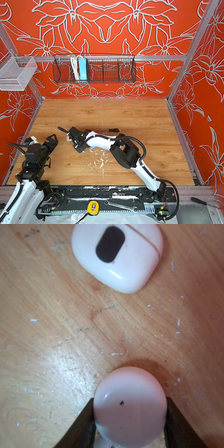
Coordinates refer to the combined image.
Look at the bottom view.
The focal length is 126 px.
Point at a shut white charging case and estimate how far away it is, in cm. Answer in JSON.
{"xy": [118, 257], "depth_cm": 7.1}
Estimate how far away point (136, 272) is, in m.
0.07
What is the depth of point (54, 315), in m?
0.10
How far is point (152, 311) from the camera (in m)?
0.10
